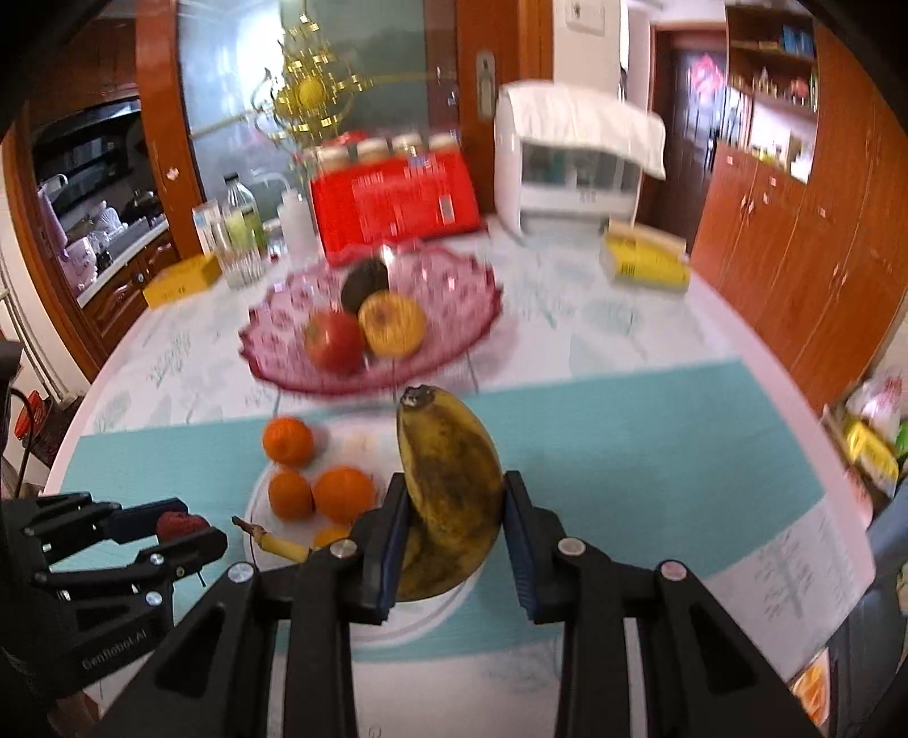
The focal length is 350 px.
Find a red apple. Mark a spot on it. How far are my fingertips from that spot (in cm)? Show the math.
Where the fingertips would meet: pixel (458, 486), depth: about 12.9 cm
Red apple: pixel (332, 336), depth: about 30.8 cm
Ahead = object depth - fingertip depth = 30.8 - 12.9 = 17.9 cm
Right of the fingertips: about -11.5 cm
Down from the fingertips: about -8.7 cm
Total distance = sqrt(ahead^2 + right^2 + down^2) = sqrt(17.9^2 + (-11.5)^2 + (-8.7)^2) = 23.0 cm
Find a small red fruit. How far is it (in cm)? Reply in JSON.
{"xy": [171, 526], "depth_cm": 12.2}
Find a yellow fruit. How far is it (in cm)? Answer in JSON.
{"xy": [452, 470], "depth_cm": 10.2}
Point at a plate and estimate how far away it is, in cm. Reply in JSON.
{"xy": [458, 296], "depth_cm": 38.6}
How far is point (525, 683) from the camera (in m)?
0.16
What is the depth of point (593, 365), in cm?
35.6
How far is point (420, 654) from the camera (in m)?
0.18
